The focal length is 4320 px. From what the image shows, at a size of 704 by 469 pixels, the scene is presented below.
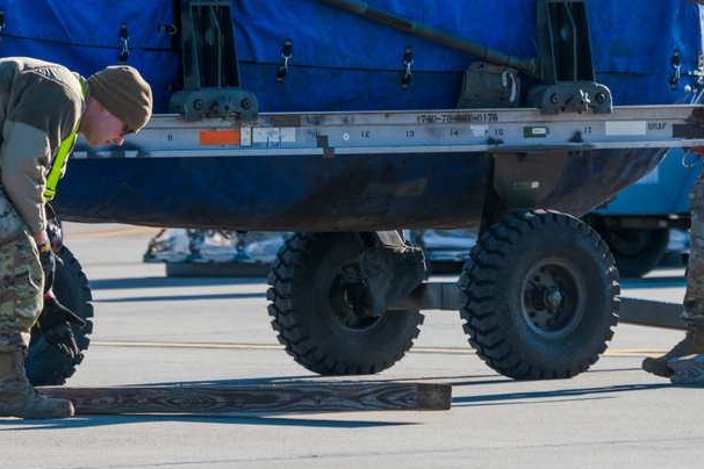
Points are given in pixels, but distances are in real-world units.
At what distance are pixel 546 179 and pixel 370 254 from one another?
1.25 m

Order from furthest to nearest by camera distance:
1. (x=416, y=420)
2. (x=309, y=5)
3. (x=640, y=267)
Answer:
(x=640, y=267) → (x=309, y=5) → (x=416, y=420)

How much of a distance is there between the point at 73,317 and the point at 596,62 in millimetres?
4898

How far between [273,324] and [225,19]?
126 inches

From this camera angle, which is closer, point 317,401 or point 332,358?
point 317,401

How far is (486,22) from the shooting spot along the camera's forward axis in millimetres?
22503

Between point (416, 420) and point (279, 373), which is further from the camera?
point (279, 373)

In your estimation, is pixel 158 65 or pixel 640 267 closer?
pixel 158 65

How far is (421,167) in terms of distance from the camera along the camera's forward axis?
22.5 m

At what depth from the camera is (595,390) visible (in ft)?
68.9

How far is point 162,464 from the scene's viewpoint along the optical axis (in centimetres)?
1556

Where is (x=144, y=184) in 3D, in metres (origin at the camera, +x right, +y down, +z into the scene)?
(-1.02, -0.25, 21.16)

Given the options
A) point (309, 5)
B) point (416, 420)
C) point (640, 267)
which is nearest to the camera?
point (416, 420)

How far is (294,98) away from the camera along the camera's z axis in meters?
21.7

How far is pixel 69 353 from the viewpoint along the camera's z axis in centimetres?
1981

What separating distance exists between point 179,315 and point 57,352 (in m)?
12.1

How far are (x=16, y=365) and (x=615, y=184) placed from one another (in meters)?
6.66

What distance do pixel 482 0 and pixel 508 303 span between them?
1848 millimetres

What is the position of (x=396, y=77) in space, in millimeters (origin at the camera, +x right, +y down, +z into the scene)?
(230, -811, 22231)

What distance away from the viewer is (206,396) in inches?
743

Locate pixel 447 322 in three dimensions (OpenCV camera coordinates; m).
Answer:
(0.71, 0.65, 31.98)

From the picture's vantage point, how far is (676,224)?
137 ft

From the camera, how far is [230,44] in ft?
68.7
